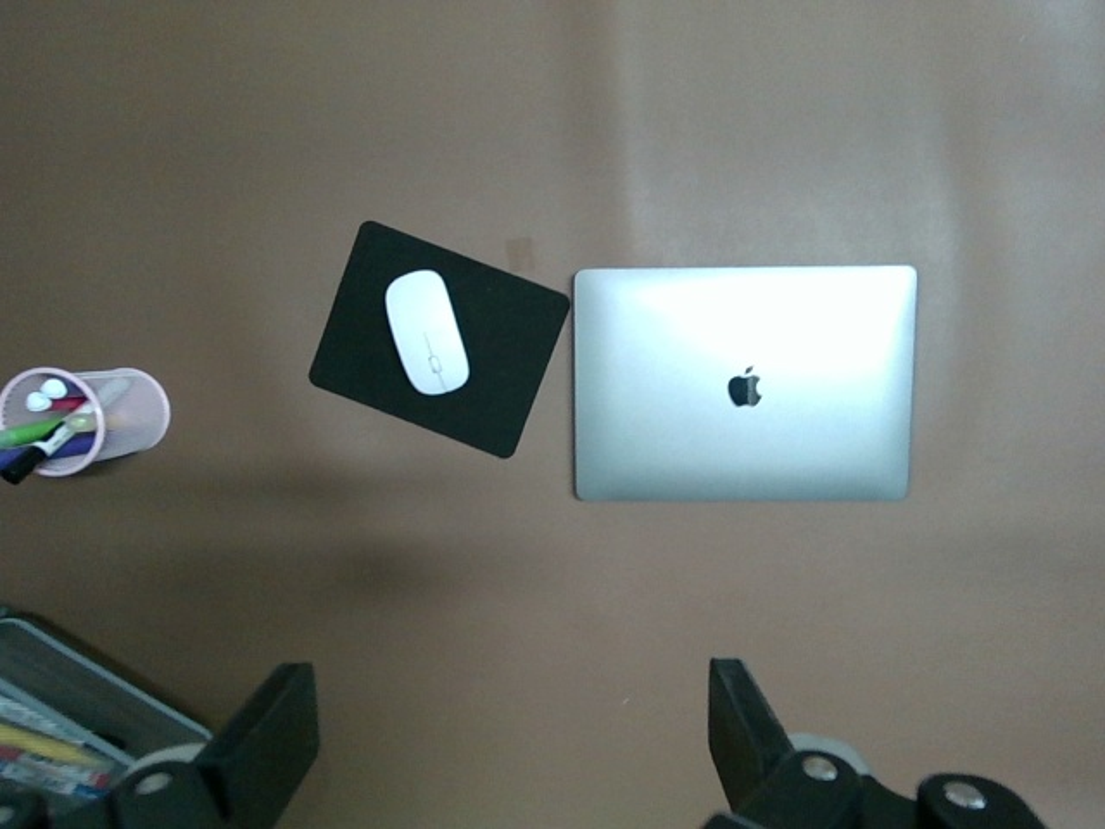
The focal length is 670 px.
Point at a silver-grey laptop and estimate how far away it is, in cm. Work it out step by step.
Location: (734, 384)
Endpoints: (575, 383), (912, 383)
Apparent size = 912 - 575 = 337 px
True size ≈ 30.1 cm
Distance from the camera = focal length · true size / apparent size = 670 · 30.1 / 337 = 59.8 cm
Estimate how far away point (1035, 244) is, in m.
0.582
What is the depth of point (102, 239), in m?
0.625
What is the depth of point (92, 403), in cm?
54.9
